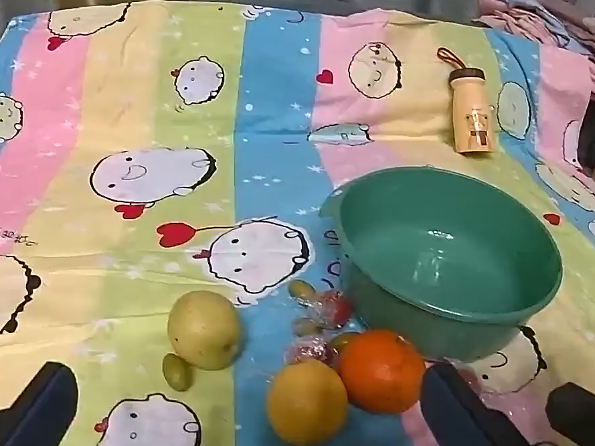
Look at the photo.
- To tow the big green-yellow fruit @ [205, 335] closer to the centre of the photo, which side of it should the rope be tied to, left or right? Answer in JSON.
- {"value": "right"}
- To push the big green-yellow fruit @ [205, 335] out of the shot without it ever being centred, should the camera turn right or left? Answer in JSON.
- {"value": "right"}
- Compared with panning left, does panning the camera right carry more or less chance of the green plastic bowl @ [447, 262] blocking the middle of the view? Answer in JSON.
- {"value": "more"}
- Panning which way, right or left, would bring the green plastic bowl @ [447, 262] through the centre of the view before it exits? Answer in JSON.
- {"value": "right"}
